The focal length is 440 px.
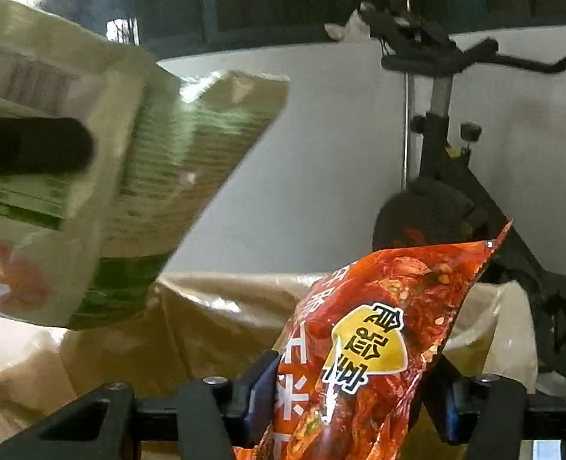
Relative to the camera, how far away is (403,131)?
145.2 centimetres

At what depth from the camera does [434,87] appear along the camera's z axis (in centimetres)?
101.5

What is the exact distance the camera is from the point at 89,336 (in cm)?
28.8

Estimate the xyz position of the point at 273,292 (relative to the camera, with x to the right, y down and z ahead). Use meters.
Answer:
(-0.006, 0.043, 0.306)

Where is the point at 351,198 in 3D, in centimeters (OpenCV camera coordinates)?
(21.3, -10.1, 140.7)

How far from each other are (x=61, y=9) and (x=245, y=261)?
36.07 inches

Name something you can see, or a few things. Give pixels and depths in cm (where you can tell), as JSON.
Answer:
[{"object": "red snack bag", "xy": [376, 343], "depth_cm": 10.7}, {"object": "exercise bike", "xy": [498, 219]}, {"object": "open cardboard box", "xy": [207, 313], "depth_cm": 33.0}]

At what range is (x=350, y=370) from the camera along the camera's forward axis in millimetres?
105

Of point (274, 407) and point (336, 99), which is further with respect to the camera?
point (336, 99)

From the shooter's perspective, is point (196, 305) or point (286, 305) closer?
point (286, 305)

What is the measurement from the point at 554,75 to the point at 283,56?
0.75m

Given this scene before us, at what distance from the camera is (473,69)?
1.19 meters

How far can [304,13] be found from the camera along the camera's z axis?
134.8 cm

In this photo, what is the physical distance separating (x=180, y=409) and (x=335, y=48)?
136.9cm

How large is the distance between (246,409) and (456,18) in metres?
1.55

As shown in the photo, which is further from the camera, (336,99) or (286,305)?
(336,99)

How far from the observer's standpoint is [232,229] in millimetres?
1251

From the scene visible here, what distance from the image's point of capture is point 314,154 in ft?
4.35
